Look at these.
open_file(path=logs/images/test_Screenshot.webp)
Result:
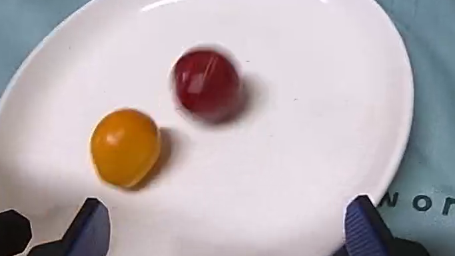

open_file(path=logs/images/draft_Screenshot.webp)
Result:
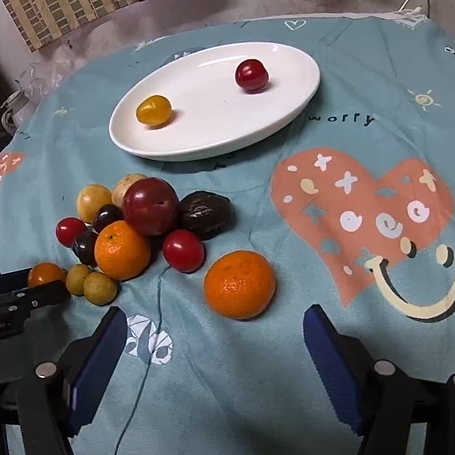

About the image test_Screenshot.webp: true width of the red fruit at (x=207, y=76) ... 3.7 cm
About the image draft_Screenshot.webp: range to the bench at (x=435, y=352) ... 12.9 cm
